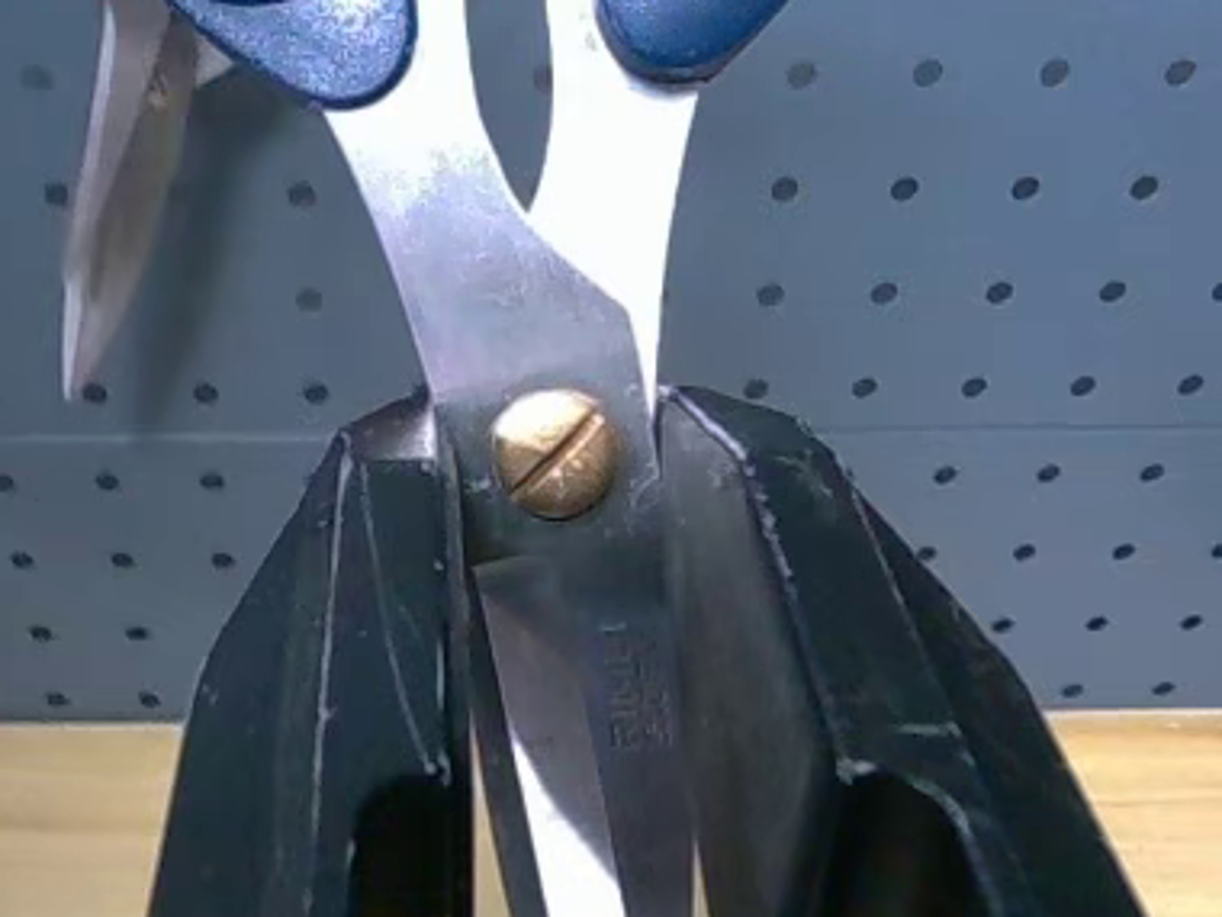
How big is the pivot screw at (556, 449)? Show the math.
Actual size ~ 1.0 cm
Opposite edges: (556, 390), (556, 519)
Apparent size = 519 - 390 = 129 px
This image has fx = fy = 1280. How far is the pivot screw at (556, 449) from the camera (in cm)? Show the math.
Distance from the camera = focal length * actual size / apparent size = 1280 * 1.0 / 129 = 9.9 cm
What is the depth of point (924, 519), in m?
0.327
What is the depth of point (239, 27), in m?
0.093
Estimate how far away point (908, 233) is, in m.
0.281
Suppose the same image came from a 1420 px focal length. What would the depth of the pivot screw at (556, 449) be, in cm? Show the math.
Distance from the camera = focal length * actual size / apparent size = 1420 * 1.0 / 129 = 11.0 cm
